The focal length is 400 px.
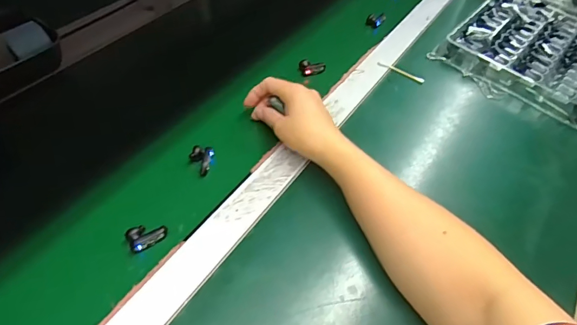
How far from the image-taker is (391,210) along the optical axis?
1.220 feet

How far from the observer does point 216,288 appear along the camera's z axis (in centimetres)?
36.5

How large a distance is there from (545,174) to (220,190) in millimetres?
390

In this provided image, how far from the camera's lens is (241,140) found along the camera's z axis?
47.4 cm

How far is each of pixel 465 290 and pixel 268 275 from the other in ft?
0.553

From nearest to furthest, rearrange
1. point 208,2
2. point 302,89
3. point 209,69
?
point 302,89 < point 208,2 < point 209,69

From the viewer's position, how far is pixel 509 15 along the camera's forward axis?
0.638m

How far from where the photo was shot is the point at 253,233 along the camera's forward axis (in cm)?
39.7

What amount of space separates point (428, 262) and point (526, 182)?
0.227 meters

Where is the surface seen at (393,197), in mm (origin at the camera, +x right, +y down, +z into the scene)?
(97, 32, 375)

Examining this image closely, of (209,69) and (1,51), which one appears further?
(209,69)

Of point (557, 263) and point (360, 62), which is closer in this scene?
point (557, 263)

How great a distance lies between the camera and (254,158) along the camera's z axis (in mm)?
462

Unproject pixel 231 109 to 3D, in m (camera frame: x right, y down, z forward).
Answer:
(-0.072, -0.066, 0.505)

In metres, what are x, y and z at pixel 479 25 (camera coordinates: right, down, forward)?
(0.293, -0.210, 0.617)

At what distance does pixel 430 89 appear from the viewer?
561 millimetres

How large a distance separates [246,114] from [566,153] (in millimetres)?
410

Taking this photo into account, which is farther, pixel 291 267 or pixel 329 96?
pixel 329 96

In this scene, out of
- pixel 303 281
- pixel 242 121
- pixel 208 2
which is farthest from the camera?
pixel 208 2

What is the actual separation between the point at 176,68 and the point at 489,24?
98.7 centimetres

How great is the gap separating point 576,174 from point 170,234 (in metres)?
0.473

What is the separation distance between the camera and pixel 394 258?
1.195ft

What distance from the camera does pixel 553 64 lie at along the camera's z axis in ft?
1.890
